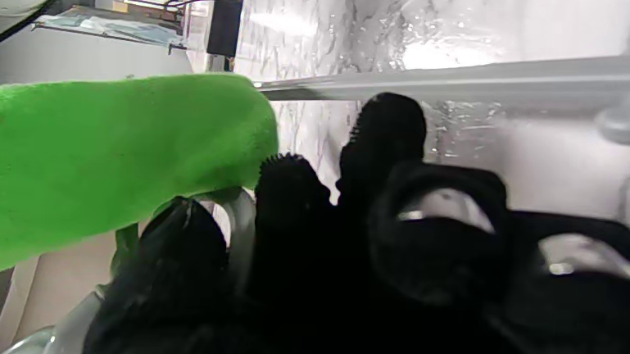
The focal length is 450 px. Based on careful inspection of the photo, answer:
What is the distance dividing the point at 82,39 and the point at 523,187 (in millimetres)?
4335

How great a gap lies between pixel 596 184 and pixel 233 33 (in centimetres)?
124.2

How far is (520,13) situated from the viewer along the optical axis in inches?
6.75

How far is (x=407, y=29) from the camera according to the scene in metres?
0.252

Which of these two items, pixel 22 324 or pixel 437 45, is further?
pixel 22 324

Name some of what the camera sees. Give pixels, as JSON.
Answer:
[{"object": "grey bar", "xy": [531, 75]}, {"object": "towel", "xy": [5, 181]}]

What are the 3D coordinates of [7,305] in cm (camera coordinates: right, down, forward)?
(-46.0, 19.1, 67.0)

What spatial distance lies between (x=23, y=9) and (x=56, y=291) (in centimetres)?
54.7

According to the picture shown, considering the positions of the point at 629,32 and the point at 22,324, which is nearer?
the point at 629,32

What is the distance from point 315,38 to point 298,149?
105 millimetres

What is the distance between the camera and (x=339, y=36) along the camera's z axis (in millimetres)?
352

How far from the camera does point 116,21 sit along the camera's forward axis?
377.2cm

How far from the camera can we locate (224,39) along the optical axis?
1.268 metres

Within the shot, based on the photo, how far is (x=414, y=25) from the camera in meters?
0.244

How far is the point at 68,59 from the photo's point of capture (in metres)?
3.838

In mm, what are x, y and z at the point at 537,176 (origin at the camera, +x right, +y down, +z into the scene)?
(79, 0, 161)

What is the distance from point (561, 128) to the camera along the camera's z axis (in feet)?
0.500
